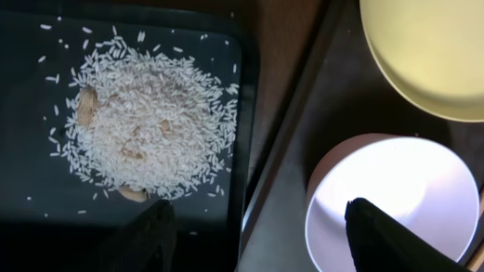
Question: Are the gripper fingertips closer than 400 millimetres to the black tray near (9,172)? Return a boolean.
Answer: True

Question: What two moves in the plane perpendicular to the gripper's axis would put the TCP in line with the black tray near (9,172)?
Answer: Left by 185 millimetres / down by 69 millimetres

